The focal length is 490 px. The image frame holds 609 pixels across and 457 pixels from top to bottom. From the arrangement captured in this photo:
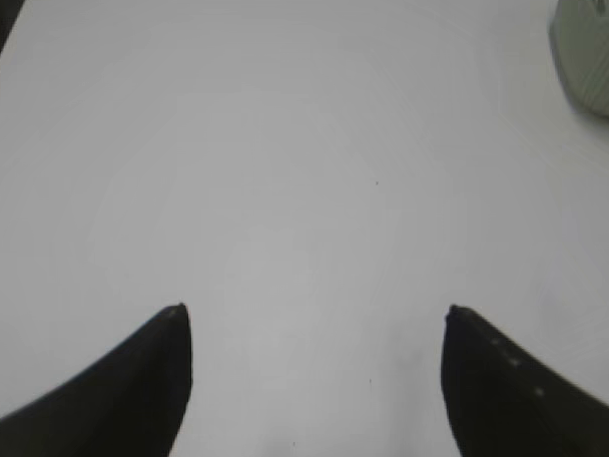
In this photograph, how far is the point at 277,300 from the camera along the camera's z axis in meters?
0.335

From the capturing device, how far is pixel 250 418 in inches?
12.01

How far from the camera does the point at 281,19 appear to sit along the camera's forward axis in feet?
1.491

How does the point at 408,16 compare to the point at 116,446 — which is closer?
the point at 116,446

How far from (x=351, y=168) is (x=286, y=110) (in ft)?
0.252

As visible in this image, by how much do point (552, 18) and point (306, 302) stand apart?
35.6 cm

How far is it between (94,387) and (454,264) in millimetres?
294

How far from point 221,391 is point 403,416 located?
112mm

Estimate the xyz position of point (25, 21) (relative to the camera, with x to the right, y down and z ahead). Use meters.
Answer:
(-0.256, -0.190, 0.450)

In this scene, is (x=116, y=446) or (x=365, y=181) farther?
(x=365, y=181)

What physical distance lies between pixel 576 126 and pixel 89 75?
40.7cm

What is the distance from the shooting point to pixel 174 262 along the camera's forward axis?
1.139 feet

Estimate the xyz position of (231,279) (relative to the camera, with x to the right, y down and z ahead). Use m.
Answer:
(-0.050, 0.035, 0.342)

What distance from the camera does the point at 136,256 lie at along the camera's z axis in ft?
1.144

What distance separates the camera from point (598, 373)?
314 mm

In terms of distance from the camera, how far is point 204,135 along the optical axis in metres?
0.395

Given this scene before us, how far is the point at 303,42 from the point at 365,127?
4.28 inches

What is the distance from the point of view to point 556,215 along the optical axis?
362mm

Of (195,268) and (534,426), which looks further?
(195,268)

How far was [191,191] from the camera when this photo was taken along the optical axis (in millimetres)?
372

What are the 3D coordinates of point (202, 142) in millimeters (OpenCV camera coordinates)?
(-81, -69, 392)

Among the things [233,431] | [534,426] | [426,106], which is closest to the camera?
[534,426]

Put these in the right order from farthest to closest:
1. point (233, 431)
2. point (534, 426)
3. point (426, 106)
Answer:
point (426, 106)
point (233, 431)
point (534, 426)
